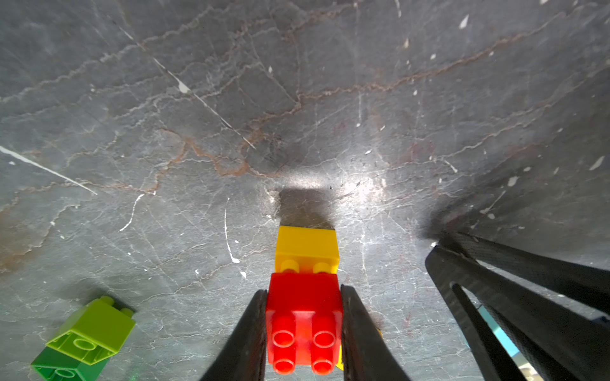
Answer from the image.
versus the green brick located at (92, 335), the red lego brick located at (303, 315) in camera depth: closer
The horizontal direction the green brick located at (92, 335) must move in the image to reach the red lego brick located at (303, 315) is right.
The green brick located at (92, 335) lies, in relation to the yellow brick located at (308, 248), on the left side of it in the image.
